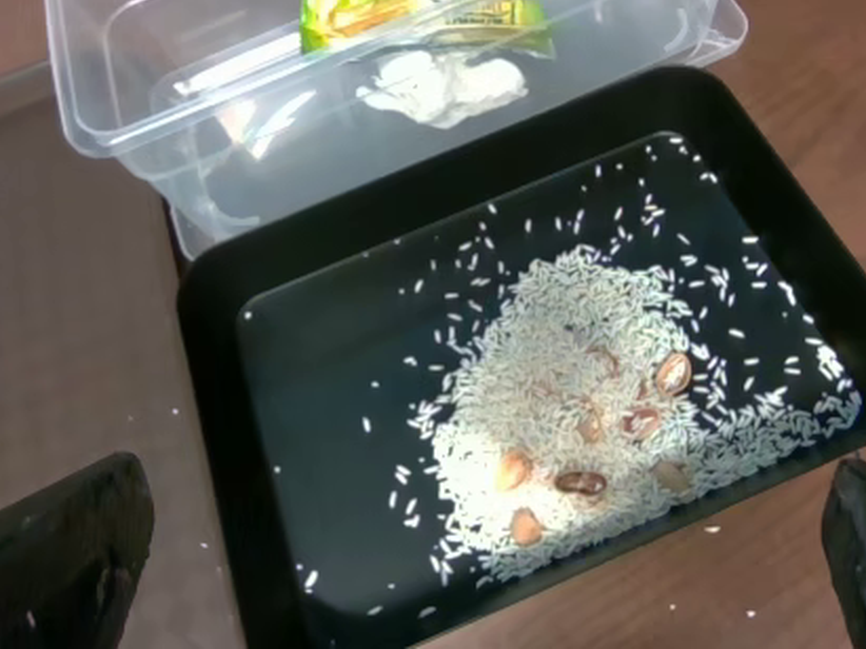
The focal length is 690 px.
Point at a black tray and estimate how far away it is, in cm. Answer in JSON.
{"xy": [304, 310], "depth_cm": 33.1}
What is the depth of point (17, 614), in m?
0.070
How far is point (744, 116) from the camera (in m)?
0.303
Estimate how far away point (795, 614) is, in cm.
25.3
